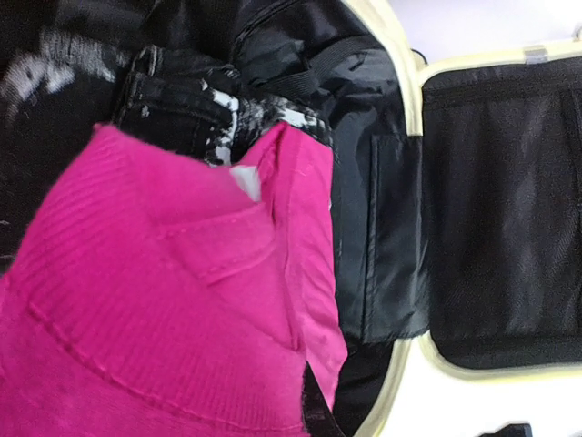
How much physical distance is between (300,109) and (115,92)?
0.506 feet

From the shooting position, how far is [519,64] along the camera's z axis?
0.27 metres

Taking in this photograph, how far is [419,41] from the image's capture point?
416mm

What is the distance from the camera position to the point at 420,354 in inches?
13.93

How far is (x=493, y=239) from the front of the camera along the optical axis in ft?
1.03

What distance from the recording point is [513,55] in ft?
0.88

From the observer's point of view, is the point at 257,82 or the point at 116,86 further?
the point at 257,82

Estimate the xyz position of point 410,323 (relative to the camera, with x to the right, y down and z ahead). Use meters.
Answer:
(0.158, 0.137, 0.349)

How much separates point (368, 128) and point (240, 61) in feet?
0.59

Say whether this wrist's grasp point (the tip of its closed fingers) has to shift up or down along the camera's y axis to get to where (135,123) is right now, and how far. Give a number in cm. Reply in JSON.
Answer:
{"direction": "up", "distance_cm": 9.2}

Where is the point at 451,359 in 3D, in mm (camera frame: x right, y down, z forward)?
(229, 198, 350)

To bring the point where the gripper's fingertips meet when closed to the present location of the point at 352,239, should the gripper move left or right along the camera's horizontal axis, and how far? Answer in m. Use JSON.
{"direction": "right", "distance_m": 0.078}

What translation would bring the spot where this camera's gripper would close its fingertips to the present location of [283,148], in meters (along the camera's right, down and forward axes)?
(0.001, -0.090, 0.086)

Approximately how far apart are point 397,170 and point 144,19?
0.29 metres

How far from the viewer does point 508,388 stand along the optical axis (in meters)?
0.29

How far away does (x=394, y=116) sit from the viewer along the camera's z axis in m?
0.33

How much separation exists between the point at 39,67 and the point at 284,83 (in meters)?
0.20

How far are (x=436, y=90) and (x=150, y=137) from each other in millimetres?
349

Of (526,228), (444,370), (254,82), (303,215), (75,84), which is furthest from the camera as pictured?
(444,370)

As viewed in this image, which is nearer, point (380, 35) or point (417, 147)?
point (380, 35)

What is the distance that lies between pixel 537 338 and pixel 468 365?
0.10m

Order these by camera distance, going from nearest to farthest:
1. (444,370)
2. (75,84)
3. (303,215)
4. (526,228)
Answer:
(75,84) → (303,215) → (526,228) → (444,370)

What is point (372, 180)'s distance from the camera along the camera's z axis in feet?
1.13

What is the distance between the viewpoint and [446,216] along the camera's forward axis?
13.67 inches

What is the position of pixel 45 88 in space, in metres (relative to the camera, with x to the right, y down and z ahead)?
(-0.096, -0.051, 0.093)

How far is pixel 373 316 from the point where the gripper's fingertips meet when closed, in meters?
0.29

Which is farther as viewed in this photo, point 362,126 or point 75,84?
point 362,126
